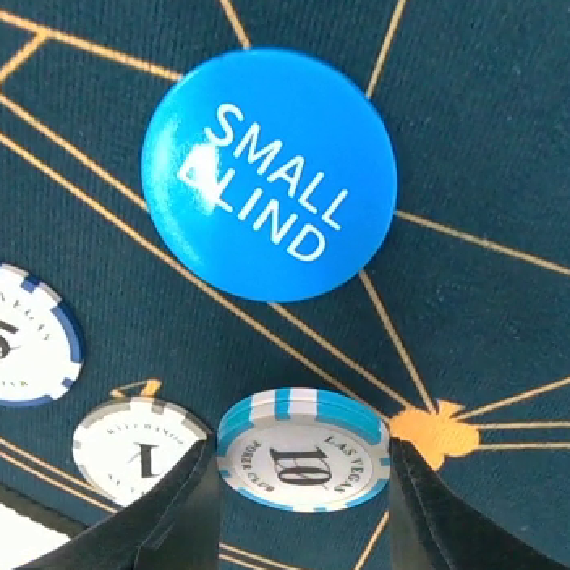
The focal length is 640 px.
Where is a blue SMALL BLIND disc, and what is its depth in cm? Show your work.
Pixel: (269, 172)
Endpoints: (141, 175), (395, 175)
Size in pixels = 395 - 141 = 254 px
Real size: about 5.0 cm
Distance = focal length * real size / size in pixels = 640 * 5.0 / 254 = 12.6 cm
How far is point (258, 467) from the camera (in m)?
0.14
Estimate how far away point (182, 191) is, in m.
0.12
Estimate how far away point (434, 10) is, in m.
0.11
